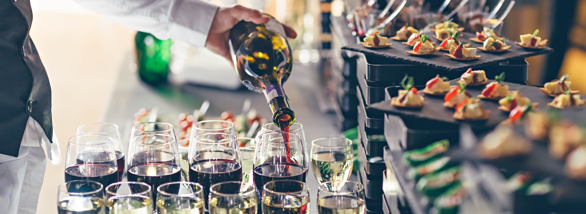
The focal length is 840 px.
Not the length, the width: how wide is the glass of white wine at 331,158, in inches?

2.9 in

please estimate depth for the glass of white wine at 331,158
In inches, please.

56.3 in

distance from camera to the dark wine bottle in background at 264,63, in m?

1.614 m

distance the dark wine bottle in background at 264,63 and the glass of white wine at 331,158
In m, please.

0.280 m

